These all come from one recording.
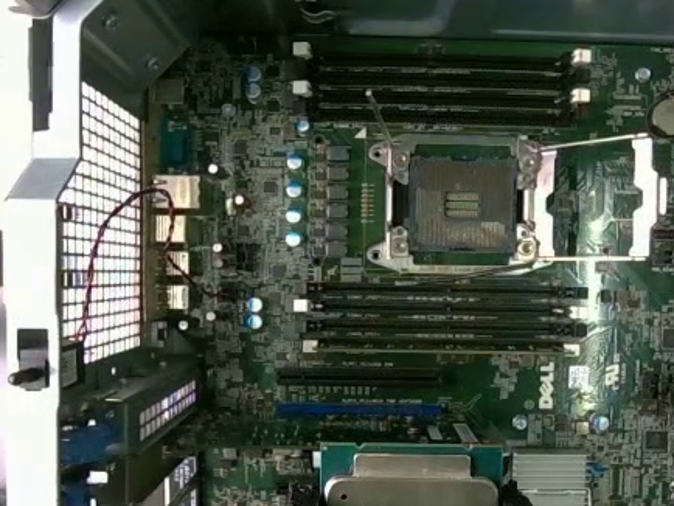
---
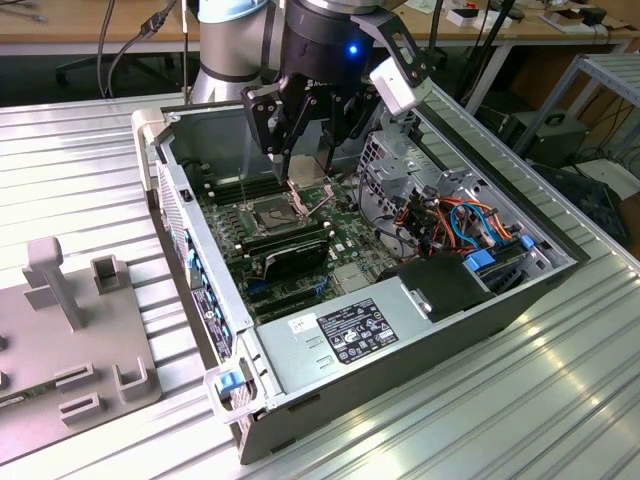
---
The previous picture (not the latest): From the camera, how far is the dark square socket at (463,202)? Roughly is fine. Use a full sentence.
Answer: The dark square socket at (463,202) lies at roughly 34 cm from the camera.
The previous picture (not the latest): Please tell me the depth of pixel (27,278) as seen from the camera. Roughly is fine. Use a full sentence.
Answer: The camera depth at pixel (27,278) is 20 cm.
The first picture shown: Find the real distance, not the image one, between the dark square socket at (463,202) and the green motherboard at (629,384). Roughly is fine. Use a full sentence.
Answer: distance from the dark square socket at (463,202) to the green motherboard at (629,384) is roughly 14 cm
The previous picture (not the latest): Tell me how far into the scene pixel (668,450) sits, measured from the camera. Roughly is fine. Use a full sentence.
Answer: The z-distance from the camera to pixel (668,450) is 33 cm.
